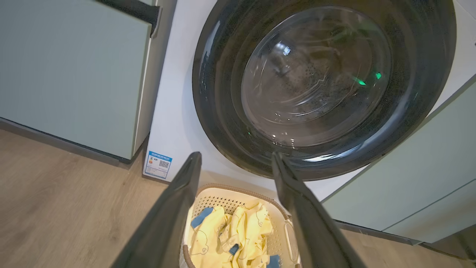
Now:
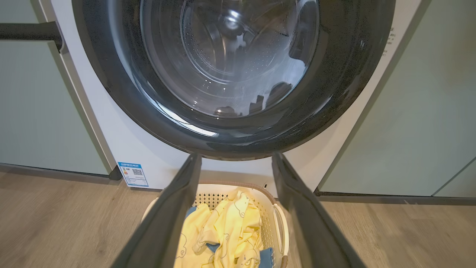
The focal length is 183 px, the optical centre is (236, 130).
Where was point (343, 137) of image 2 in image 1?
[348, 179]
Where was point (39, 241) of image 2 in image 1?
[40, 216]
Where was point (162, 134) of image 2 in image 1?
[221, 144]
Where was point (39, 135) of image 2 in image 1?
[76, 106]
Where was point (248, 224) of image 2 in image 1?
[262, 233]
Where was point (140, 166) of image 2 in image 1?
[170, 159]
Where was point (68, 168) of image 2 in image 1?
[87, 144]
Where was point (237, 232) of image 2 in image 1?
[254, 238]
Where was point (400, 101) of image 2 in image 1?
[395, 164]
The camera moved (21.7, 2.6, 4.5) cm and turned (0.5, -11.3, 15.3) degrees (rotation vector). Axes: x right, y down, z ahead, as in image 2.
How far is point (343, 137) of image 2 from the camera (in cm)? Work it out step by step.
In image 1: (348, 179)
Lens distortion: small
With the camera's turn undone = (348, 179) rotated by (-0.5, 11.3, -15.3) degrees = (417, 147)
Parallax in x = 417 - 343 = 74 px
Pixels from centre = 417 - 236 = 181 px
Depth = (focal length * move right - pixels from centre * move ahead) / parallax = (183 * 21.7 - 181 * 4.5) / 74 = (3971.1 - 814.5) / 74 = 3156.6 / 74 = 42.7 cm
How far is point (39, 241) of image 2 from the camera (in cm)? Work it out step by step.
In image 1: (40, 216)
Lens distortion: too large to triangulate
Depth by eye ~ 46.7 cm
